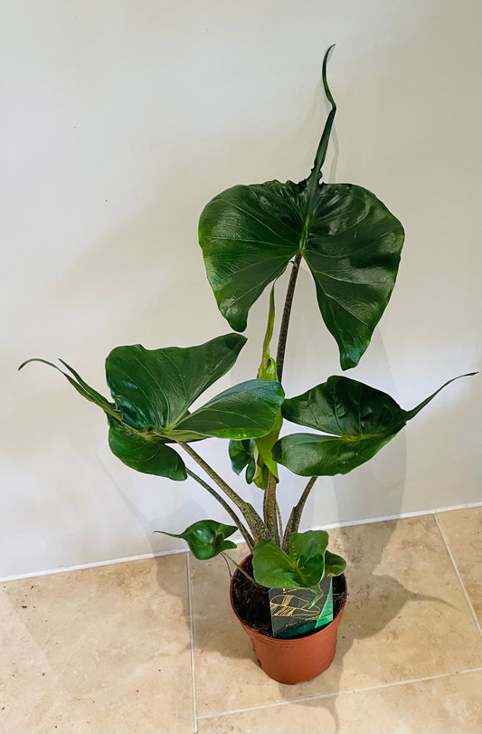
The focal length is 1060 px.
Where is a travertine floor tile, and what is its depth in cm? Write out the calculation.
Position in the image: (371, 629)
Edges: (197, 662), (460, 591)
Apparent size = √((460 − 197)² + (662 − 591)²) = 272 px
True size ≈ 33.3 cm
Distance from the camera = focal length × true size ÷ apparent size = 1060 × 33.3 ÷ 272 = 129.8 cm
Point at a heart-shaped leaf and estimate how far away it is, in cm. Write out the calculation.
Position in the image: (313, 233)
Edges: (202, 214), (394, 277)
Apparent size = √((394 − 202)² + (277 − 214)²) = 202 px
True size ≈ 19.1 cm
Distance from the camera = focal length × true size ÷ apparent size = 1060 × 19.1 ÷ 202 = 100.2 cm
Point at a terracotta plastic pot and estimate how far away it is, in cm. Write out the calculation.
Position in the image: (294, 650)
Edges: (252, 647), (335, 652)
Apparent size = √((335 − 252)² + (652 − 647)²) = 83 px
True size ≈ 9.3 cm
Distance from the camera = focal length × true size ÷ apparent size = 1060 × 9.3 ÷ 83 = 118.8 cm
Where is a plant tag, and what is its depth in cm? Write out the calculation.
Position in the image: (300, 609)
Edges: (271, 621), (332, 597)
Apparent size = √((332 − 271)² + (621 − 597)²) = 66 px
True size ≈ 7.0 cm
Distance from the camera = focal length × true size ÷ apparent size = 1060 × 7.0 ÷ 66 = 112.4 cm
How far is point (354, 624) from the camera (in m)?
1.29
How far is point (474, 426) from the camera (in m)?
1.35
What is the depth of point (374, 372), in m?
1.27
